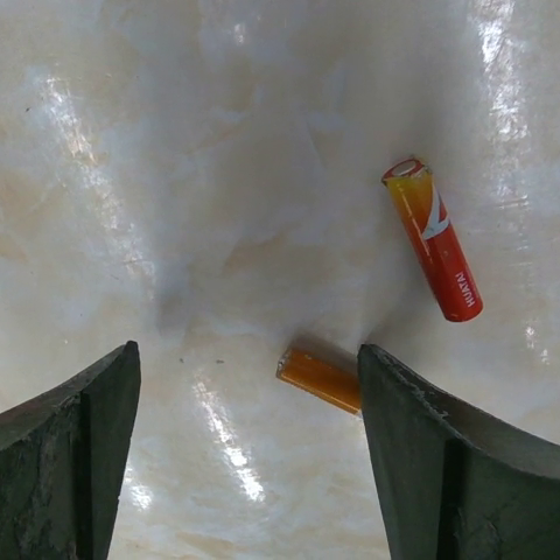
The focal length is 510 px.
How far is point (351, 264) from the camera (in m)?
0.136
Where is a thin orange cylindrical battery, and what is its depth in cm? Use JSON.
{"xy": [407, 180], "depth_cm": 11.3}
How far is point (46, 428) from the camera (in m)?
0.084
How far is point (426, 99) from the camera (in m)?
0.111
